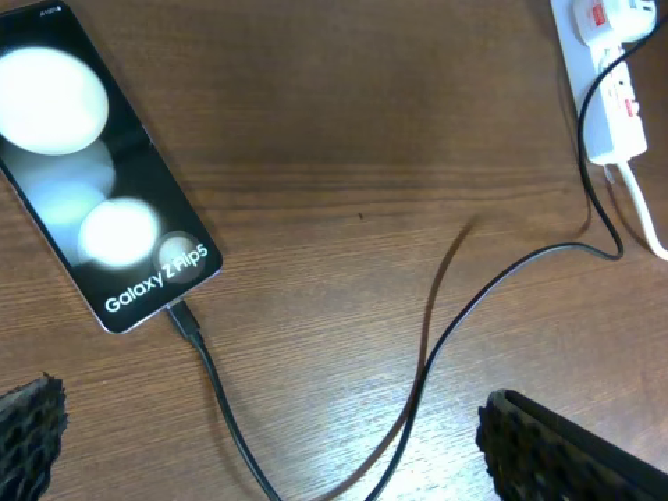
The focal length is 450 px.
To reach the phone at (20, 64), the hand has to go left.
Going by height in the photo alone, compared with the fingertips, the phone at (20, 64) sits higher.
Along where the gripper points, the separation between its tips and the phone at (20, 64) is 17 cm.
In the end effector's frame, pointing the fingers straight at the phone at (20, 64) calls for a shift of 13 cm left and 6 cm up.
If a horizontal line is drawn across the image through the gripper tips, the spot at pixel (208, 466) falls below it.
